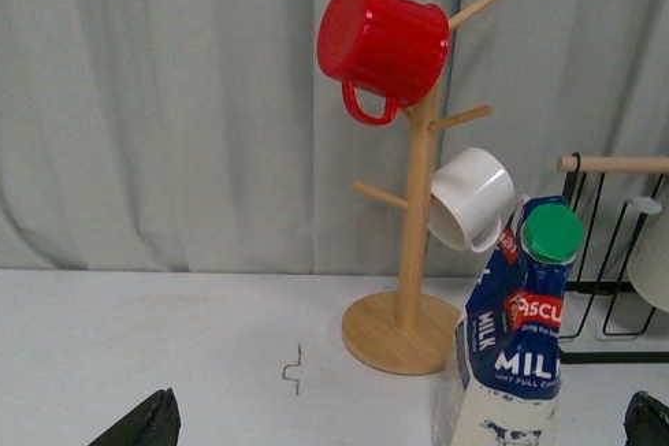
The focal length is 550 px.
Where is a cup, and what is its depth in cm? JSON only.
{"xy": [471, 190], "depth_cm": 46.4}
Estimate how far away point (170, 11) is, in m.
0.452
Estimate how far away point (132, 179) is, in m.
0.555
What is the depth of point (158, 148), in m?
0.534
